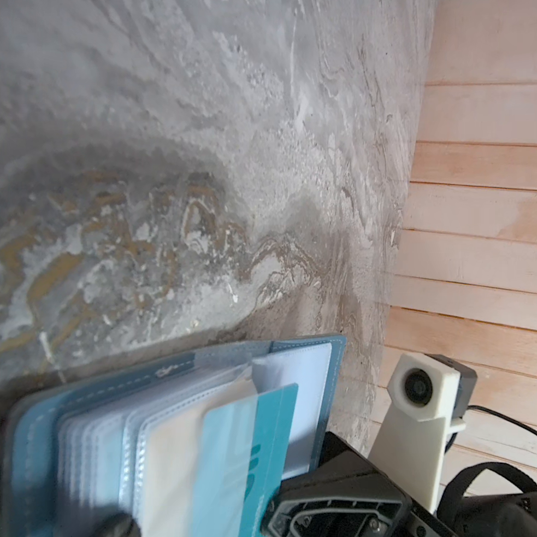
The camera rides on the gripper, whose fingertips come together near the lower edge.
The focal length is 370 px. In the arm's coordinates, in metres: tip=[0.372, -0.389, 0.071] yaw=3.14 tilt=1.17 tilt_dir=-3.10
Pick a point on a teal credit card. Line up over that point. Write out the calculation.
Teal credit card: at (263, 452)
Going straight down, the gripper lands at: (178, 480)
Gap right in the image ≈ 0.041 m
Gap up in the image ≈ -0.024 m (measured in the arm's xy plane; from this camera angle, the point appears above the landing spot)
Image right, in the arm's axes = (cos(yaw), sin(yaw)) = (cos(3.14), sin(3.14)) = (-1.000, 0.002)
Image up, in the arm's axes = (-sin(yaw), cos(yaw)) = (-0.002, -1.000)
Move = gap right * image right + gap up * image up = 0.041 * (-1.000, 0.002) + (-0.024) * (-0.002, -1.000) = (-0.041, 0.024) m
New position = tip + move = (0.372, -0.389) + (-0.041, 0.024) = (0.331, -0.365) m
Distance to move = sqrt((-0.041)^2 + 0.024^2) = 0.048 m
Already lined up (within 0.02 m)? 0.048 >= 0.02, so no
